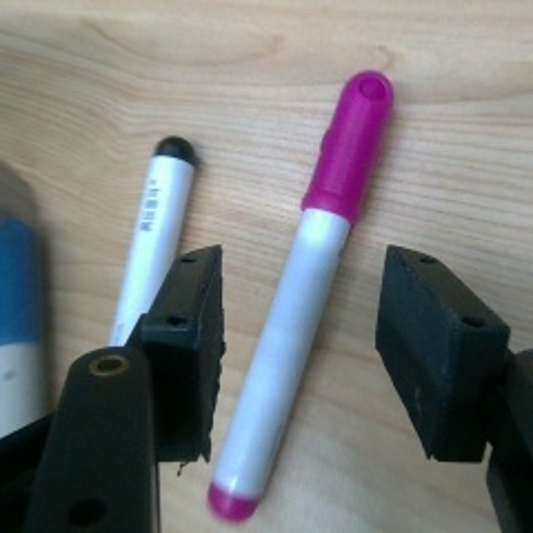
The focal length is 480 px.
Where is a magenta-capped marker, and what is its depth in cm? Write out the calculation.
Location: (365, 105)
Edge pixels: (330, 211), (374, 71)
Span in the image = √((374 - 330)² + (211 - 71)²) = 147 px
Actual span ≈ 4.6 cm
Depth = focal length · actual span / span in the image = 480 · 4.6 / 147 = 15.0 cm
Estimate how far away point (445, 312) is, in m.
0.076
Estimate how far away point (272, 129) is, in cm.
16.7
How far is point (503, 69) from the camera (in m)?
0.145
